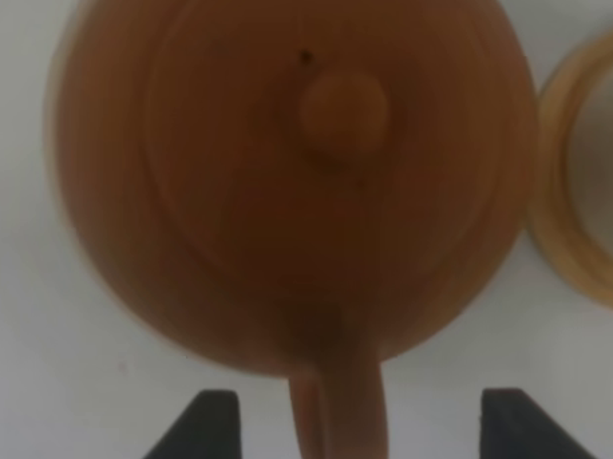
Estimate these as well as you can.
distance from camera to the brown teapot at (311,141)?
About 11.9 cm.
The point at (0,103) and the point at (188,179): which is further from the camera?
The point at (0,103).
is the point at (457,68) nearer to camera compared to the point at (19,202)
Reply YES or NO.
YES.
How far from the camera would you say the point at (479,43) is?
About 12.8 cm.
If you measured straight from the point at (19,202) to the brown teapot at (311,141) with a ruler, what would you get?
About 9.3 cm.
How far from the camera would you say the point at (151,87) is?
About 12.4 cm.
